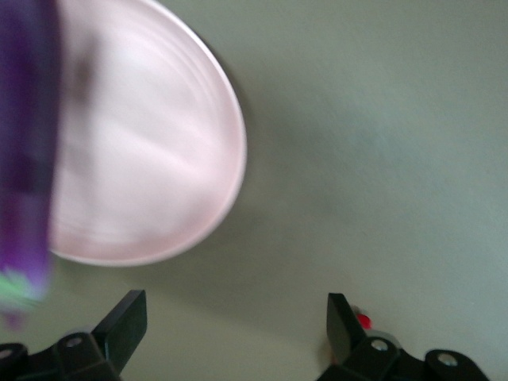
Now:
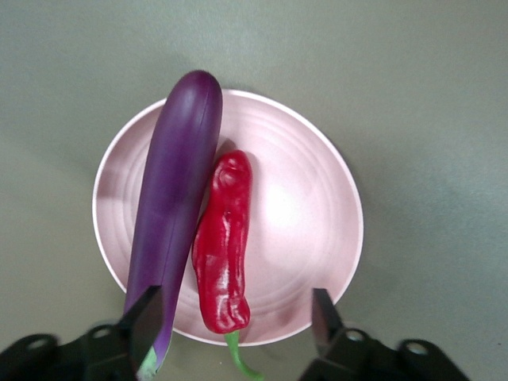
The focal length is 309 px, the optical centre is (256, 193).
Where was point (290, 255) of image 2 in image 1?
[179, 170]
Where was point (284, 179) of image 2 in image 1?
[163, 89]
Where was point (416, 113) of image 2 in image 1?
[291, 16]
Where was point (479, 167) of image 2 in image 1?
[349, 74]
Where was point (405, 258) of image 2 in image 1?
[287, 165]
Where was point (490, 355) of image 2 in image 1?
[356, 242]
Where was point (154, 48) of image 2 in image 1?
out of view
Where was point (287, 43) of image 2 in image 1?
out of view
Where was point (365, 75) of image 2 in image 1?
out of view
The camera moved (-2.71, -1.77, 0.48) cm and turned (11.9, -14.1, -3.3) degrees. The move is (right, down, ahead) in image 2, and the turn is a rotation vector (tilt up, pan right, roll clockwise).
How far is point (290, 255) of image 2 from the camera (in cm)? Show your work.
Match in image 1: (179, 170)
Lens distortion: small
With the camera's turn undone = (179, 170) rotated by (-11.9, 14.1, 3.3) degrees = (256, 232)
Shift in x = 256 - 290 = -34 px
Pixels from centre = 256 - 256 = 0 px
Depth = (focal length * move right - pixels from centre * move ahead) / shift = (309 * (-2.71) - 0 * 0.48) / (-34) = (-837.39 - 0) / (-34) = -837.39 / (-34) = 24.6 cm
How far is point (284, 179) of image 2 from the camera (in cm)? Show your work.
Match in image 1: (163, 89)
Lens distortion: small
With the camera's turn undone = (163, 89) rotated by (-11.9, 14.1, 3.3) degrees = (248, 157)
Shift in x = 248 - 284 = -36 px
Pixels from centre = 248 - 256 = -8 px
Depth = (focal length * move right - pixels from centre * move ahead) / shift = (309 * (-2.71) - (-8) * 0.48) / (-36) = (-837.39 - (-3.84)) / (-36) = -833.55 / (-36) = 23.2 cm
